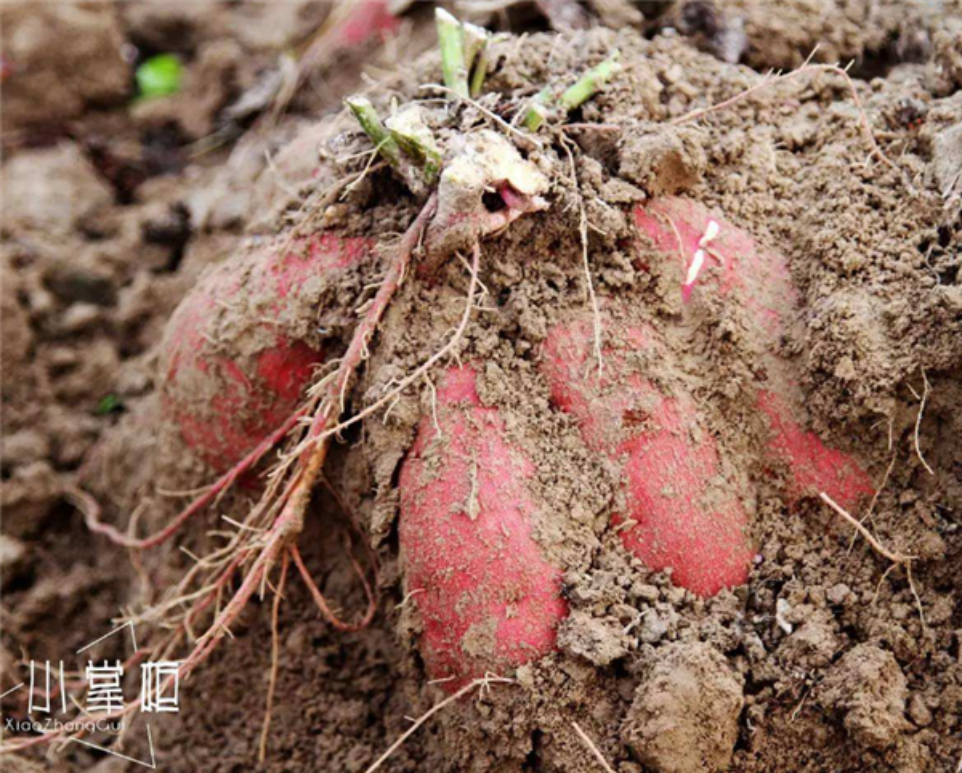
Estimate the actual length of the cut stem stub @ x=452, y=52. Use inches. 1.5 inches.
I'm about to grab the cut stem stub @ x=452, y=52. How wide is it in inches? 0.4 inches.
